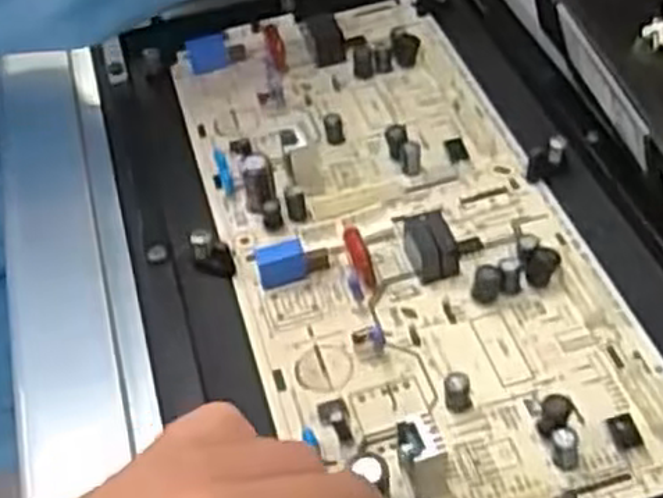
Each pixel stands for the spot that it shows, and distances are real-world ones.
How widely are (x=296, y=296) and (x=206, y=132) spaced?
112mm

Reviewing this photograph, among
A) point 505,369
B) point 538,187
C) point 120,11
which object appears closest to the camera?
point 505,369

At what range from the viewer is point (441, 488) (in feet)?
0.943

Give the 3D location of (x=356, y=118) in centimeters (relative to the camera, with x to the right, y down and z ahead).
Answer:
(1.1, -5.7, 41.6)

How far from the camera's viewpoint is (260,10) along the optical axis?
472mm

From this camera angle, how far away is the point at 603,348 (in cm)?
32.2

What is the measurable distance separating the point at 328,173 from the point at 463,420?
0.134 metres

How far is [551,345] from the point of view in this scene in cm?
32.5

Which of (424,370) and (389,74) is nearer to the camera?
(424,370)

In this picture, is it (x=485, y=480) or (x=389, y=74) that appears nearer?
(x=485, y=480)

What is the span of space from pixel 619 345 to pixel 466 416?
6.0cm

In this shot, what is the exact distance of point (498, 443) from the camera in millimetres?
300

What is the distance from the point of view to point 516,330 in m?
0.330

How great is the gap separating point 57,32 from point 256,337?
17.8 centimetres

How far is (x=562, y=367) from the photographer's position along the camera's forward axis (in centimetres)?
31.8

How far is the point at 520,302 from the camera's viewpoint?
338 mm

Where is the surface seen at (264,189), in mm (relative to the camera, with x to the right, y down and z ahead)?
(-26, -23, 370)

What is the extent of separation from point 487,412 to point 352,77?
0.635 feet

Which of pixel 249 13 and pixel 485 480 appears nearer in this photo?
pixel 485 480

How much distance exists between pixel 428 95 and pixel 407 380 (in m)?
0.157

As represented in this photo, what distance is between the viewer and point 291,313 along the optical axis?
0.345m

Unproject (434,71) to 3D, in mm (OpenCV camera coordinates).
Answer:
(48, -82, 438)

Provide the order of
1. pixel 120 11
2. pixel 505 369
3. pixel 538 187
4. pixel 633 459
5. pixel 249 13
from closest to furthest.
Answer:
pixel 633 459 → pixel 505 369 → pixel 538 187 → pixel 120 11 → pixel 249 13
